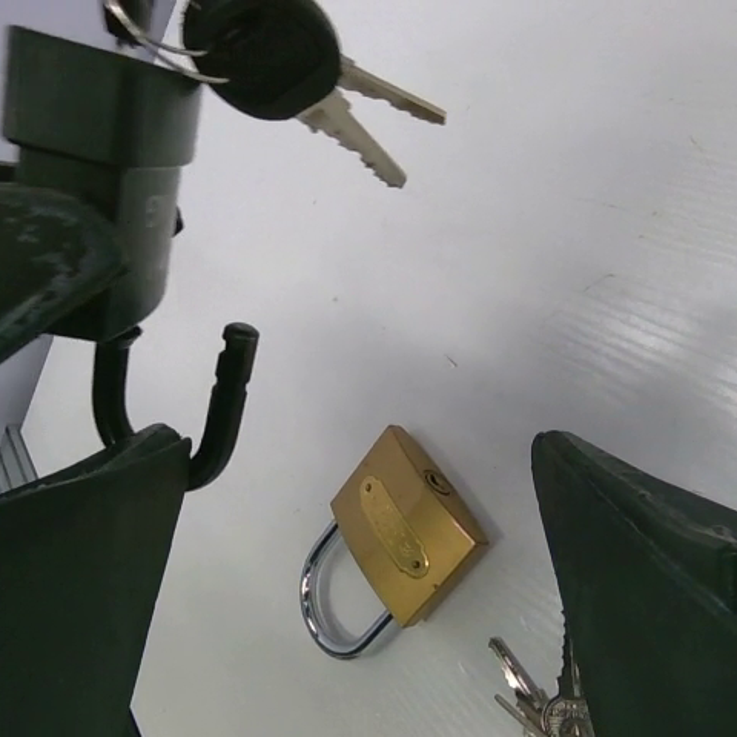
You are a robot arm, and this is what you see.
**If the camera moved only as far as the brass padlock is away, would it still fall short of the small silver key located at (330,115)?
1: no 2: yes**
1

**If a waterline drawn on the image rose steadily from its bottom edge, which of the small silver key located at (330,115) or the brass padlock would it reach first?
1: the small silver key 2: the brass padlock**
2

**Which statement about distance from the camera is false: the small silver key located at (330,115) is nearer or the brass padlock is nearer?
1: the small silver key is nearer 2: the brass padlock is nearer**
2

